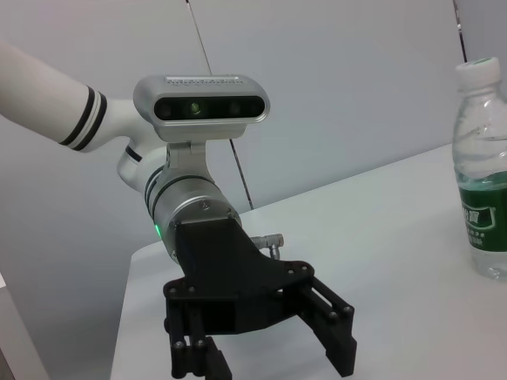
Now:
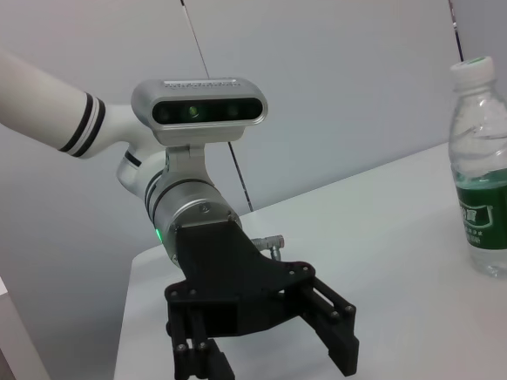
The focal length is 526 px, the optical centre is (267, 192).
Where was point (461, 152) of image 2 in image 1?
[464, 153]
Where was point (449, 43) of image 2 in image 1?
[454, 44]
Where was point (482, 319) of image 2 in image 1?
[482, 321]
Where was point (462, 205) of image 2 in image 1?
[464, 206]
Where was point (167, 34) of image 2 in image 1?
[171, 29]
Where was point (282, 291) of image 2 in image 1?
[281, 290]
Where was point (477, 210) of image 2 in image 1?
[480, 211]
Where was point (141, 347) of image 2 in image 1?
[138, 343]
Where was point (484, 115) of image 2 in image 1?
[489, 116]
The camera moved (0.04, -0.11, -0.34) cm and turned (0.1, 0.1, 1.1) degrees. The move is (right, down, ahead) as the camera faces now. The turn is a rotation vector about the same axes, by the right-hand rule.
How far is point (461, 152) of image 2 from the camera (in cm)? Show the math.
Same point in image 1: (464, 153)
Lens distortion: small
With the camera's turn undone = (464, 153) rotated by (-0.1, -0.1, -1.1) degrees = (462, 150)
Disparity in y = 150 - 152 = -2 px, too small to triangulate
Depth by eye ≈ 42.0 cm
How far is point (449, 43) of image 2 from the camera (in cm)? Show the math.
Same point in image 1: (454, 44)
Lens distortion: small
With the camera's turn undone = (454, 44) rotated by (-0.1, -0.1, -1.1) degrees = (450, 42)
Disparity in x = 450 - 449 = 1 px, too small to triangulate
Depth by eye ≈ 85.2 cm
